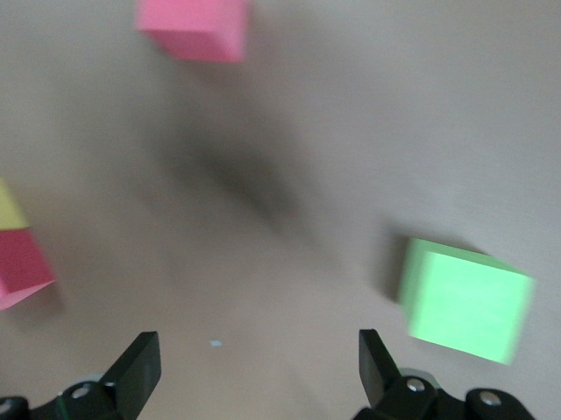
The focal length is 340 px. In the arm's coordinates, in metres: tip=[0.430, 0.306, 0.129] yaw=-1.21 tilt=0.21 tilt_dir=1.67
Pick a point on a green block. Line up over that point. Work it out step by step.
Green block: at (466, 302)
Spot straight below the gripper: (300, 270)
Error right in the image ≈ 0.116 m
Error up in the image ≈ -0.003 m
Image right, in the arm's axes = (cos(yaw), sin(yaw)) = (cos(-1.21), sin(-1.21)) = (0.353, -0.936)
Image up, in the arm's axes = (-sin(yaw), cos(yaw)) = (0.936, 0.353)
Move = error right × image right + error up × image up = 0.116 × (0.353, -0.936) + (-0.003) × (0.936, 0.353) = (0.038, -0.110) m
New position = tip + move = (0.430, 0.306) + (0.038, -0.110) = (0.468, 0.196) m
Length of the move = √(0.038² + (-0.110)²) = 0.116 m
Lined up before moving (within 0.02 m)? 0.116 ≥ 0.02, so no
